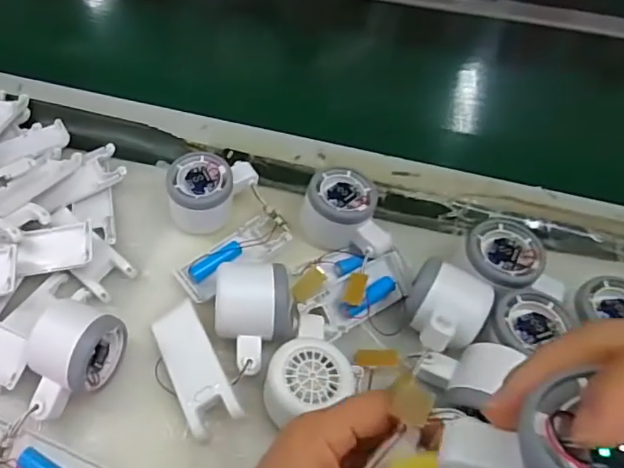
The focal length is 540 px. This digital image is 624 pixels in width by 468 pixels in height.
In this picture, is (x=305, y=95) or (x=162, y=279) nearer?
(x=162, y=279)

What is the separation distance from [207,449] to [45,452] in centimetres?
11.1

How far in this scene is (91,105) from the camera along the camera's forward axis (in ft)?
1.914

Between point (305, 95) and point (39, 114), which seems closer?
point (39, 114)

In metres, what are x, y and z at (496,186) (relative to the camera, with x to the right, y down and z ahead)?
(0.176, -0.050, 0.573)

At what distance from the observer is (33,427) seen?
358mm

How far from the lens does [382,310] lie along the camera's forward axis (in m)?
0.471

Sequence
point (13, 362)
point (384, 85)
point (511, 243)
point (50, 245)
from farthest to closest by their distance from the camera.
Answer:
point (384, 85)
point (511, 243)
point (50, 245)
point (13, 362)

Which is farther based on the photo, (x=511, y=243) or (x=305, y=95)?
(x=305, y=95)

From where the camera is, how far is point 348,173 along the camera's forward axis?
19.06 inches

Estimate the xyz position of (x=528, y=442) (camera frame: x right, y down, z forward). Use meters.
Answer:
(0.064, 0.064, 0.189)

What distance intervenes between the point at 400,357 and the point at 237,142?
0.272 metres

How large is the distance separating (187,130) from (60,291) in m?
0.231

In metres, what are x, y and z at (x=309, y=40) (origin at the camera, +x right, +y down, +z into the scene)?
(-0.012, -0.475, 1.298)

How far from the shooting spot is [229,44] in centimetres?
132.5

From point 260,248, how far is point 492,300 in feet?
0.606

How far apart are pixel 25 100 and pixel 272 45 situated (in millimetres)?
889

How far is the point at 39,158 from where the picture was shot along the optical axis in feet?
1.548

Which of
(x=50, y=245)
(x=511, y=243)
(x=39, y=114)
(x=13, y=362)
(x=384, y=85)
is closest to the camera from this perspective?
(x=13, y=362)

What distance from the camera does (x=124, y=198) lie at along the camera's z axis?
49.1cm

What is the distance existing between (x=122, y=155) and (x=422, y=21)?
0.868 metres

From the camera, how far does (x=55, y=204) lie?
46.5 centimetres

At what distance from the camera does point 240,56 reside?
1.340 m
